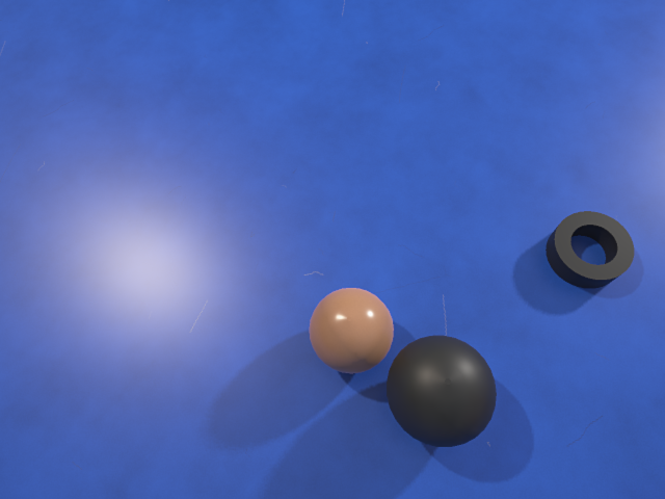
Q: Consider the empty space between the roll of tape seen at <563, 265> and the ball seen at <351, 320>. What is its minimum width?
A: 13 cm
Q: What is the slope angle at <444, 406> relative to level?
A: 23°
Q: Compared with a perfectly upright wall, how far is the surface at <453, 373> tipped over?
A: 80°
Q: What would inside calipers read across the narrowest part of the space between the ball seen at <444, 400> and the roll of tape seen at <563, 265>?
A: 10 cm
